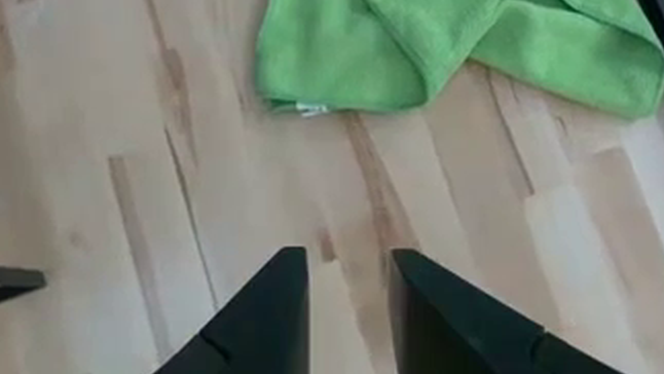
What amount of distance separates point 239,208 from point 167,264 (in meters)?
0.060

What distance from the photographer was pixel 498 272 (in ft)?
1.518

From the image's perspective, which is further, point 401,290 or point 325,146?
point 325,146

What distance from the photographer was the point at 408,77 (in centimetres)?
45.6

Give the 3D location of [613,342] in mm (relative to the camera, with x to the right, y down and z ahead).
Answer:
(189, 104, 462)

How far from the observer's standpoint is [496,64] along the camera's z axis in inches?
18.74

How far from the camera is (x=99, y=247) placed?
443 millimetres

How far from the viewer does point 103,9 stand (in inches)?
18.43

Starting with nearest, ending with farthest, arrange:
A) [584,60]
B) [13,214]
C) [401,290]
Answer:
[401,290] < [13,214] < [584,60]

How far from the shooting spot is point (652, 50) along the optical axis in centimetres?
47.3

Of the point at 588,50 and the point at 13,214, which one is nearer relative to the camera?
the point at 13,214

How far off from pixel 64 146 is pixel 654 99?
411 mm

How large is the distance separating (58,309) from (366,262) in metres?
0.207

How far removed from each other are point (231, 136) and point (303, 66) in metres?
0.069

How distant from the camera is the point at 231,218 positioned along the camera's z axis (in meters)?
0.453

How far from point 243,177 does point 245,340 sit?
390 mm

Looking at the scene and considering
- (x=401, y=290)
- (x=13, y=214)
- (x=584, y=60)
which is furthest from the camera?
(x=584, y=60)

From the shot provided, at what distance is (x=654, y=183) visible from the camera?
1.580 ft

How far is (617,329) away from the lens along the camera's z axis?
1.519ft

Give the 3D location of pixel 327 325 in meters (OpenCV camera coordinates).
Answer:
(-0.003, 0.091, 0.447)

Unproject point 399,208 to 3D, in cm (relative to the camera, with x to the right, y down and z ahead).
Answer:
(4.6, 1.4, 46.4)

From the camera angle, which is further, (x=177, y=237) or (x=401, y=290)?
(x=177, y=237)

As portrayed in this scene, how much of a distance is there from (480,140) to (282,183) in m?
0.142
